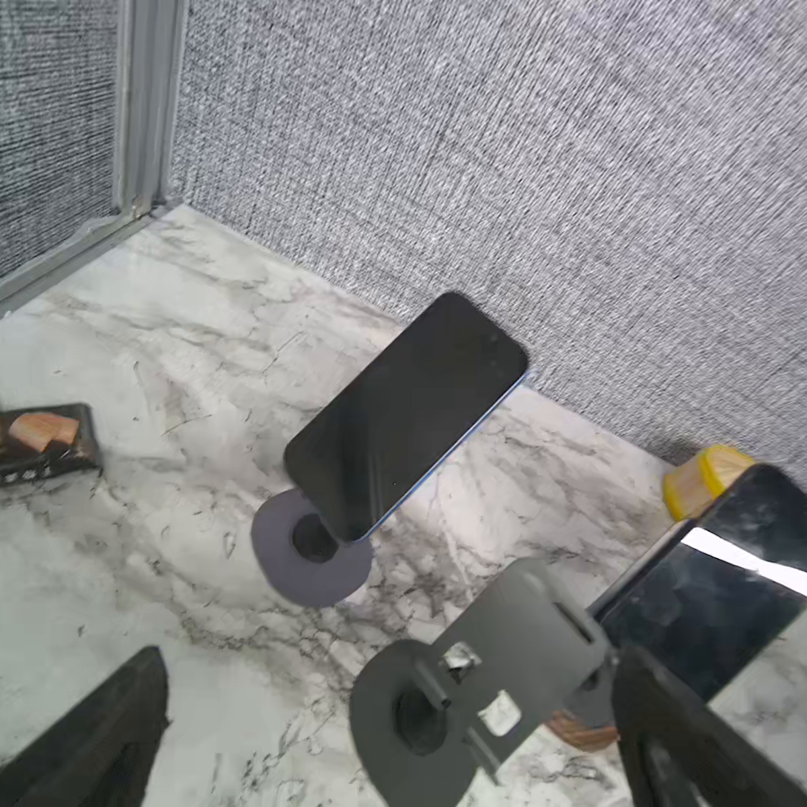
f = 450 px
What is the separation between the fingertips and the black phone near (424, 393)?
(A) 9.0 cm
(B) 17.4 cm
B

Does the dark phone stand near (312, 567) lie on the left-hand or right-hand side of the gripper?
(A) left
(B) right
A

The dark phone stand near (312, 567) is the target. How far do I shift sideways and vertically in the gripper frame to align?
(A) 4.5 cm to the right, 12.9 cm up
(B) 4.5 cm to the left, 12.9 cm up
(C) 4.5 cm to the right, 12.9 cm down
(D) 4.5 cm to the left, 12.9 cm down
D

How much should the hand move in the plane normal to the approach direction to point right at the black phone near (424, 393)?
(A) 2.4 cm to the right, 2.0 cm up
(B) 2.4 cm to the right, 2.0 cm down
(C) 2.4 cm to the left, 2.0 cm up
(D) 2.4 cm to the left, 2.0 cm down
B

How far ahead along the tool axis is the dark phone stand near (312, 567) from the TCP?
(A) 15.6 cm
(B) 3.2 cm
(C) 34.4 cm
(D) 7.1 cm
A

